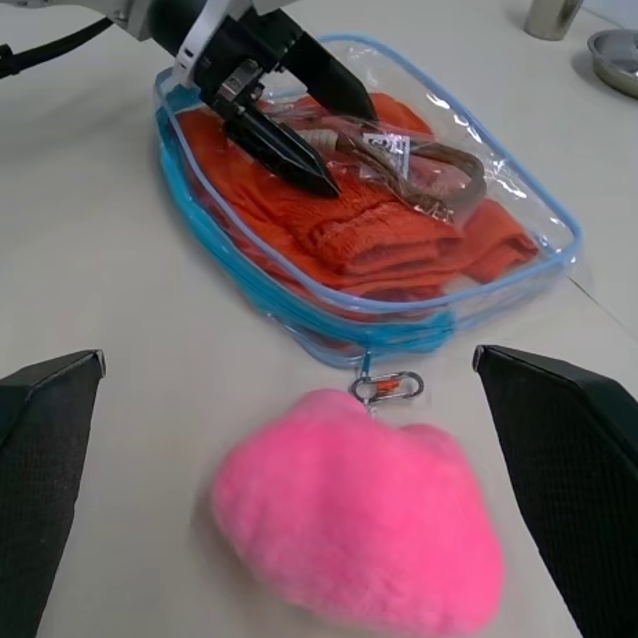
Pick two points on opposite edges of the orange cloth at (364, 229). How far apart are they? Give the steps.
Actual span ≈ 16.7 cm
Opposite edges: (209, 180), (504, 273)
Span in pixels = sqrt((504 - 209)^2 + (273 - 180)^2) = 309 px
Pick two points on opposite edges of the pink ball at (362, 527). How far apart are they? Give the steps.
Actual span ≈ 6.1 cm
Opposite edges: (329, 618), (399, 430)
Span in pixels = sqrt((399 - 329)^2 + (618 - 430)^2) = 201 px
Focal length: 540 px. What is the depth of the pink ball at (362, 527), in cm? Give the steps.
Depth = focal length * actual span / span in pixels = 540 * 6.1 / 201 = 16.4 cm
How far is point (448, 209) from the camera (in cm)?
28.5
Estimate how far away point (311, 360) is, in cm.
25.1
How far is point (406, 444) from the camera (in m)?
0.173
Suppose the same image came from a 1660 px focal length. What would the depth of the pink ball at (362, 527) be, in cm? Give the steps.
Depth = focal length * actual span / span in pixels = 1660 * 6.1 / 201 = 50.4 cm
